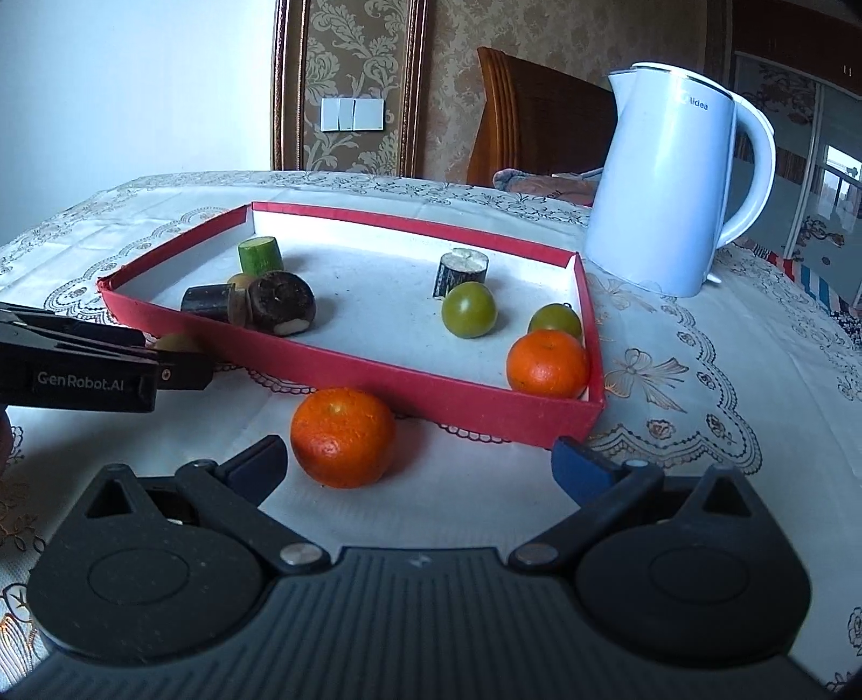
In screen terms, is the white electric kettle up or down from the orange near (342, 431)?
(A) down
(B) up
B
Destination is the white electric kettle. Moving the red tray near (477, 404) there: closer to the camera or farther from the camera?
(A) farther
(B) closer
A
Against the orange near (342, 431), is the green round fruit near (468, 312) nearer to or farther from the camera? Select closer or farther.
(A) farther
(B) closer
A
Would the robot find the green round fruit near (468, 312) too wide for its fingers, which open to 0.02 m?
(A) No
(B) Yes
B
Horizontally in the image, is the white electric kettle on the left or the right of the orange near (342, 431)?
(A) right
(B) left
A
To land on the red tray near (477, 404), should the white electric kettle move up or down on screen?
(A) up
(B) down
B
